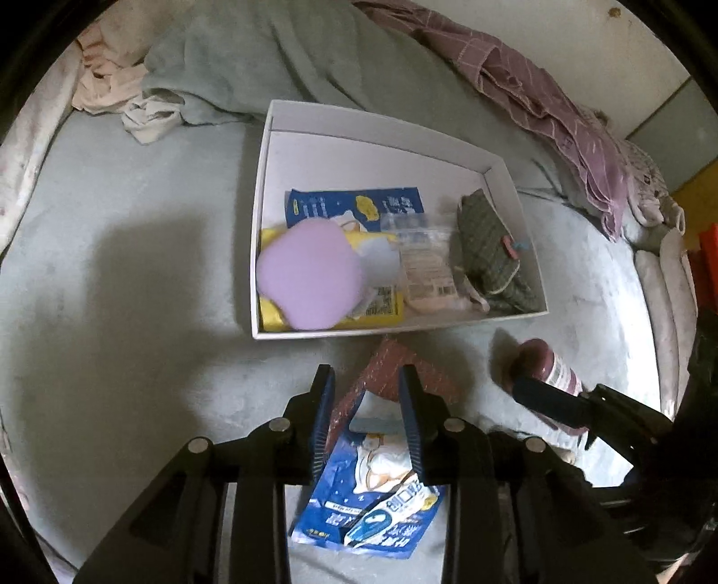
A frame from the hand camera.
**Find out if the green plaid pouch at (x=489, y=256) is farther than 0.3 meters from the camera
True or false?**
false

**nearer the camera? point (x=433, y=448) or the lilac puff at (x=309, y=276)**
point (x=433, y=448)

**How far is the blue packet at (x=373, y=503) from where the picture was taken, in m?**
0.149

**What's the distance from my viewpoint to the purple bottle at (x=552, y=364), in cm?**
19.3

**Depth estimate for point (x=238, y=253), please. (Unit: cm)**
18.9

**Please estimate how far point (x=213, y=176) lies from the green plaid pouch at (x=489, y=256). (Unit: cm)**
24.7

